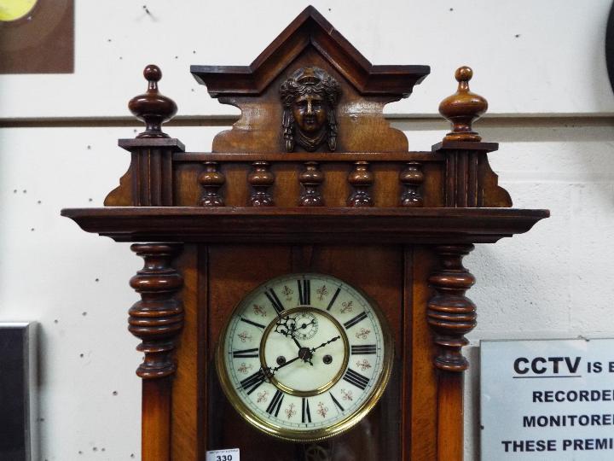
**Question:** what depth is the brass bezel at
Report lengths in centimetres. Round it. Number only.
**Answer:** 57

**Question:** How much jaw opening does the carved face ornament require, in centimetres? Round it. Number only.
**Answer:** 5

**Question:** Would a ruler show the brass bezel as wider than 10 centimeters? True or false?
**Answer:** true

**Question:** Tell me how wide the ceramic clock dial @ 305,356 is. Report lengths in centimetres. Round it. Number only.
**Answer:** 16

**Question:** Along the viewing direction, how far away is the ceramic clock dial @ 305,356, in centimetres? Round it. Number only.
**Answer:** 57

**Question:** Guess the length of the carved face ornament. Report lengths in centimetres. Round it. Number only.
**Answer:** 8

